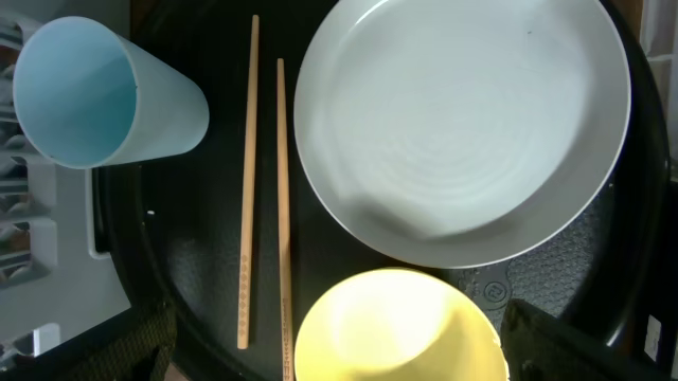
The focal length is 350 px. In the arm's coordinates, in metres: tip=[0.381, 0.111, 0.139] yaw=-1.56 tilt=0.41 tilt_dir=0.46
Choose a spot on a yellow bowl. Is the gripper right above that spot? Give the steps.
Yellow bowl: at (394, 328)
Spot straight below the gripper: (375, 230)
Error right in the picture ≈ 0.013 m
Error up in the picture ≈ -0.070 m
Picture right, in the arm's axes = (cos(yaw), sin(yaw)) = (cos(-1.56), sin(-1.56)) = (0.011, -1.000)
Picture up, in the arm's axes = (-sin(yaw), cos(yaw)) = (1.000, 0.011)
Move = error right × picture right + error up × picture up = 0.013 × (0.011, -1.000) + (-0.070) × (1.000, 0.011) = (-0.070, -0.014) m
Target = tip + move = (0.381, 0.111) + (-0.070, -0.014) = (0.311, 0.097) m
Length of the move = √((-0.070)² + (-0.014)²) = 0.071 m
Lined up (within 0.02 m)? 0.071 ≥ 0.02, so no
